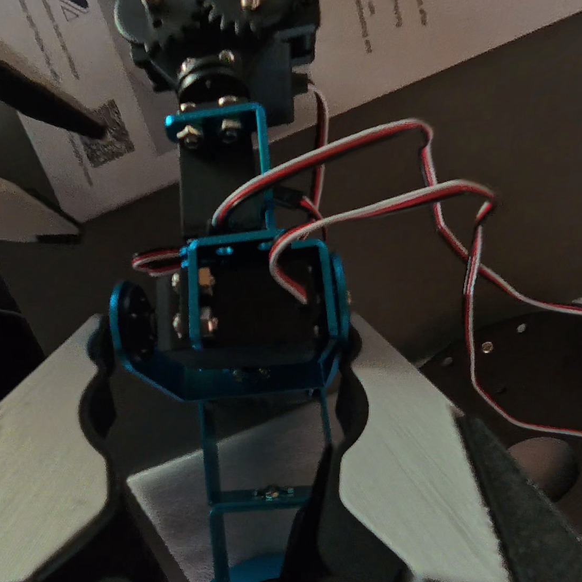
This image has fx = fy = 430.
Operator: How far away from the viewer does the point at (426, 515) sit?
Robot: It's 6.8cm away.
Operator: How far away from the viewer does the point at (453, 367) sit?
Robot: It's 20.1cm away.
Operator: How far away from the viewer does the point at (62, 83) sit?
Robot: It's 17.9cm away.
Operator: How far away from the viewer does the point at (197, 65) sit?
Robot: It's 12.8cm away.
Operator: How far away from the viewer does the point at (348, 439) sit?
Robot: It's 10.3cm away.
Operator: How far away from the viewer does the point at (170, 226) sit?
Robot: It's 19.2cm away.
